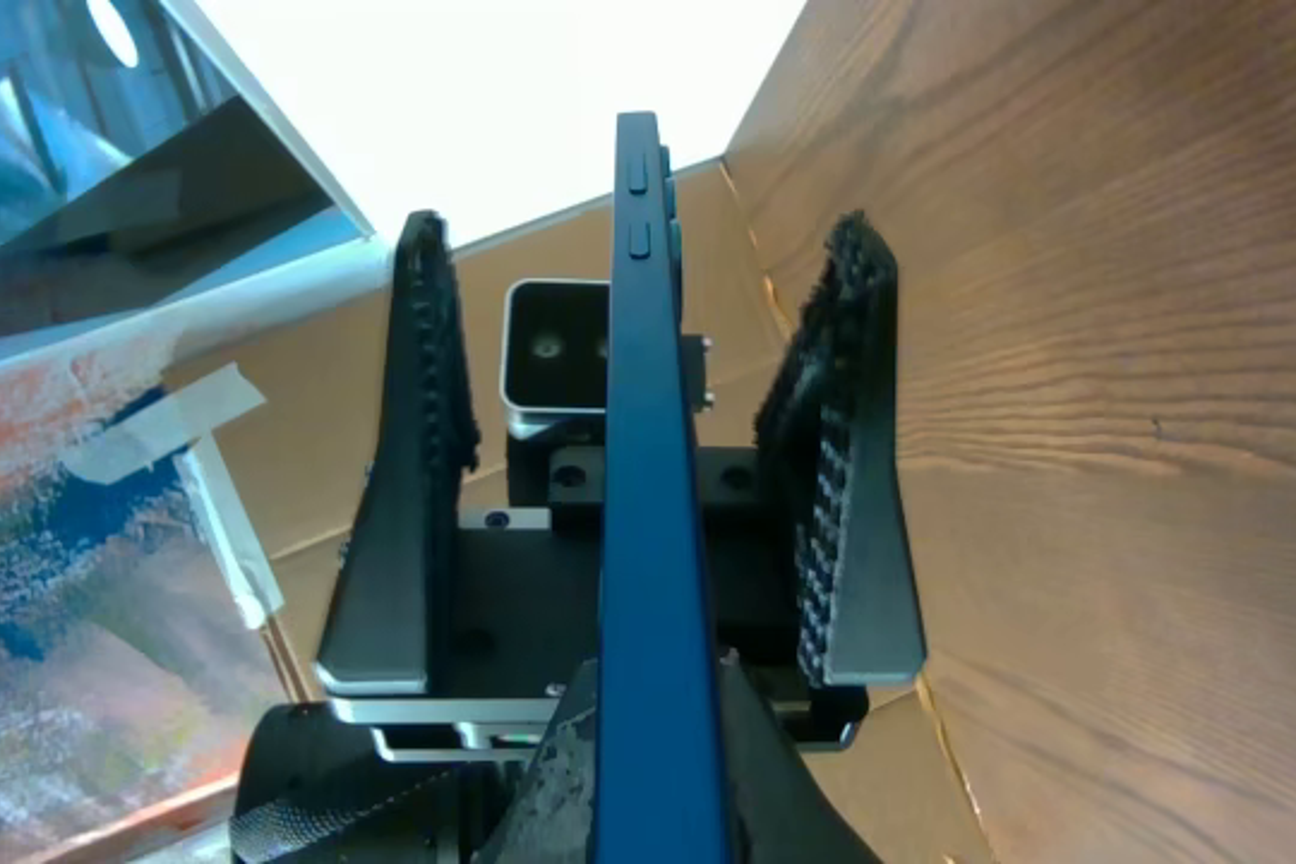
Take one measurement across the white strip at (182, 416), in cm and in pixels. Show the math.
True span ≈ 17.6 cm
Edge pixels: (77, 475), (245, 382)
Span in the image = √((245 - 77)² + (475 - 382)²) = 192 px
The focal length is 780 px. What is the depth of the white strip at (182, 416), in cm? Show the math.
Depth = focal length · true span / span in the image = 780 · 17.6 / 192 = 71.5 cm
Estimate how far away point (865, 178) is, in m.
0.550
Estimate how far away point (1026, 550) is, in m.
0.530
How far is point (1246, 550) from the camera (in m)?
0.349
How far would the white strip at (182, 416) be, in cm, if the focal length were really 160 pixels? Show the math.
Depth = focal length · true span / span in the image = 160 · 17.6 / 192 = 14.7 cm
